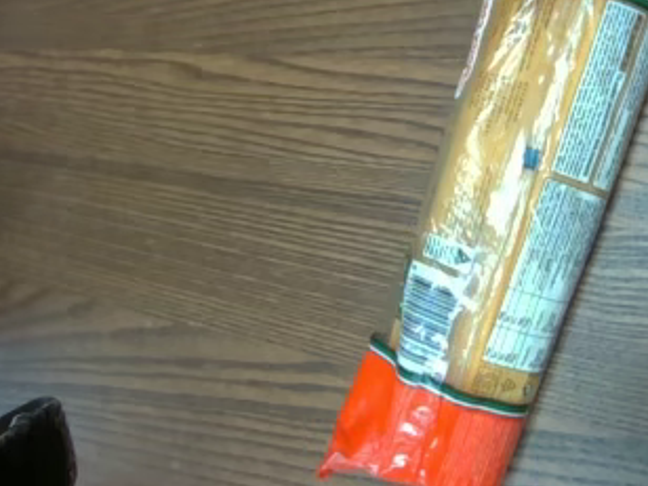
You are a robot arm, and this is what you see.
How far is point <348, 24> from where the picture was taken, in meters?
0.370 meters
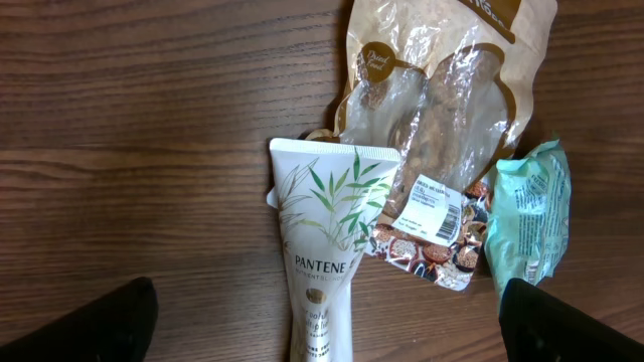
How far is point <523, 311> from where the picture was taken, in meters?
0.078 meters
